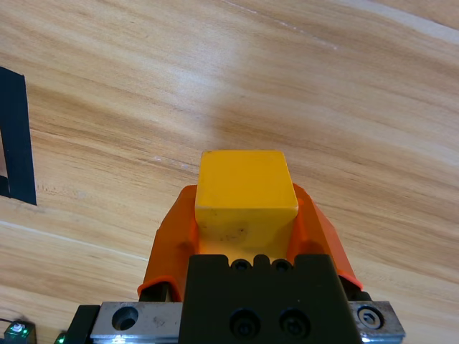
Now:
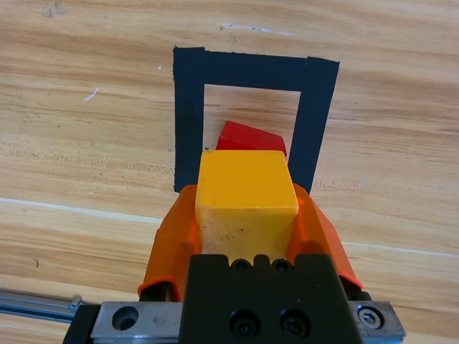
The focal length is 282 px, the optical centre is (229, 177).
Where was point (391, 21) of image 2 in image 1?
[62, 46]
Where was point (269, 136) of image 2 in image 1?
out of view
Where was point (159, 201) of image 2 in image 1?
out of view
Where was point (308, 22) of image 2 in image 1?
out of view
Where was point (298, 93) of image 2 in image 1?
out of view
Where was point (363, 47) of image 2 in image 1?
[44, 66]
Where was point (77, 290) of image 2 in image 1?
out of view
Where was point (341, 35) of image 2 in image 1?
[17, 49]
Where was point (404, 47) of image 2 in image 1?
[82, 75]
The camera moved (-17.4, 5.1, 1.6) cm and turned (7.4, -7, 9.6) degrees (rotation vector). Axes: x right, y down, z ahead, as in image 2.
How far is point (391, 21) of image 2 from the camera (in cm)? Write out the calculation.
Match in image 1: (62, 46)
Lens distortion: small
With the camera's turn undone = (62, 46) rotated by (-7.4, 7, -9.6) degrees = (97, 118)
Parallax in x = 97 − 391 = -294 px
Pixels from centre = 97 − 229 = -132 px
Depth = (focal length × move right − pixels from centre × move ahead) / parallax = (282 × (-17.4) − (-132) × 1.6) / (-294) = (-4906.8 − (-211.2)) / (-294) = -4695.6 / (-294) = 16.0 cm
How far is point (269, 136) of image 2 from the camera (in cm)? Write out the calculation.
Match in image 1: out of view, so can't triangulate
Depth by eye ≈ 18.4 cm
